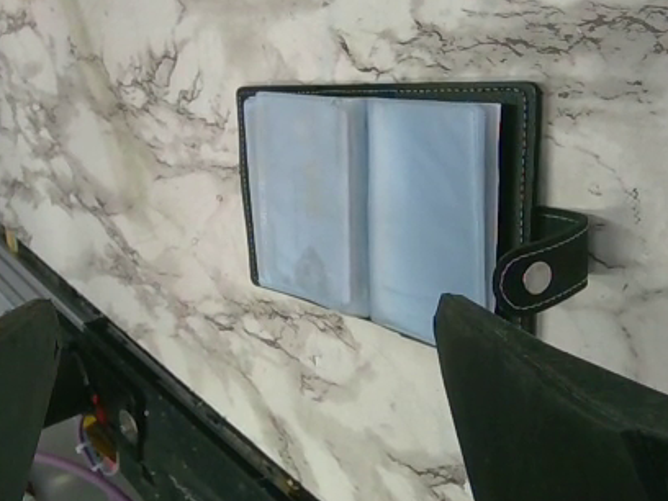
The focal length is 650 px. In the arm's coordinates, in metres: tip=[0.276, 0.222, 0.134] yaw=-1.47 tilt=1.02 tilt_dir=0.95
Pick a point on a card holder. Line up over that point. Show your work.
Card holder: at (541, 266)
Spot straight below the gripper: (503, 225)
Offset right in the image ~ 0.024 m
Offset up in the image ~ -0.003 m
Image right, in the arm's axes = (cos(yaw), sin(yaw)) = (cos(-1.47), sin(-1.47)) = (0.101, -0.995)
Image up, in the arm's axes = (-sin(yaw), cos(yaw)) = (0.995, 0.101)
Move = offset right * image right + offset up * image up = 0.024 * (0.101, -0.995) + (-0.003) * (0.995, 0.101) = (-0.001, -0.024) m
Goal = tip + move = (0.276, 0.222) + (-0.001, -0.024) = (0.275, 0.198) m
Length of the move = sqrt((-0.001)**2 + (-0.024)**2) = 0.024 m
Lined up before moving (within 0.02 m)? 0.024 >= 0.02, so no
